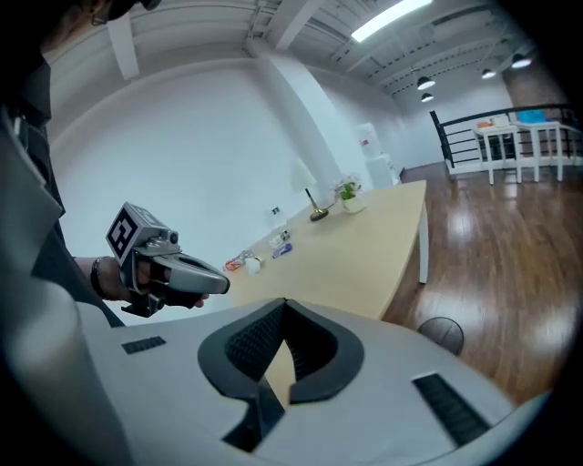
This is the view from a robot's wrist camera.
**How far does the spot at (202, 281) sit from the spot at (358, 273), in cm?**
Roughly 35.2 centimeters.

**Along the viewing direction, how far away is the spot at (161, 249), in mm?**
Approximately 155 millimeters.

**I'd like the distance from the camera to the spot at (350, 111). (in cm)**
That's 198.4 centimeters.

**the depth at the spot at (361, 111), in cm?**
221.1 centimeters from the camera.

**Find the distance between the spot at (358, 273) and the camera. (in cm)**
33.4 centimeters, roughly.

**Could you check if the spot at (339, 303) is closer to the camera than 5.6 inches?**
no

